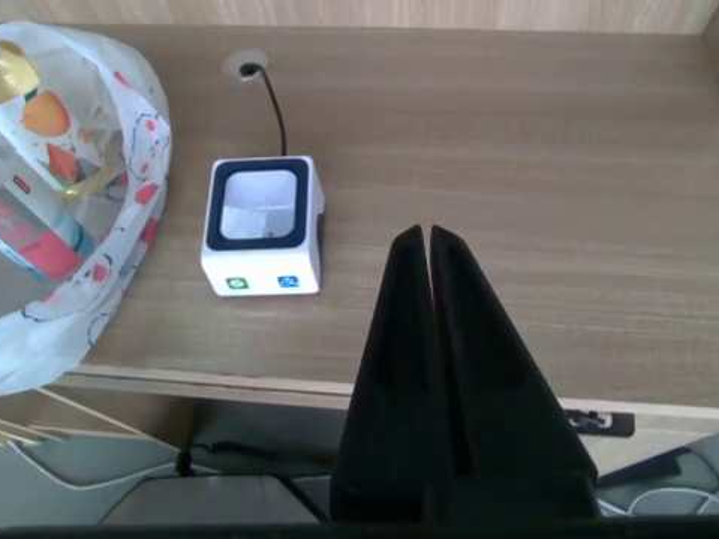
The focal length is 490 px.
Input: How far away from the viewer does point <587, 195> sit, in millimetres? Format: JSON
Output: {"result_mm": 481}
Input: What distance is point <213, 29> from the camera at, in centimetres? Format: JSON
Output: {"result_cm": 66.4}
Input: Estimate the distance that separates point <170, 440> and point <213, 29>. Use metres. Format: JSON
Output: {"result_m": 0.785}
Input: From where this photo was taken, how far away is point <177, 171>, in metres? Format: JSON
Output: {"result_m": 0.535}
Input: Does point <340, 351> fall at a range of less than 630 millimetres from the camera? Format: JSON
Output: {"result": true}
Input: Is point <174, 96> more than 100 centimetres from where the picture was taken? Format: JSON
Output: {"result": false}
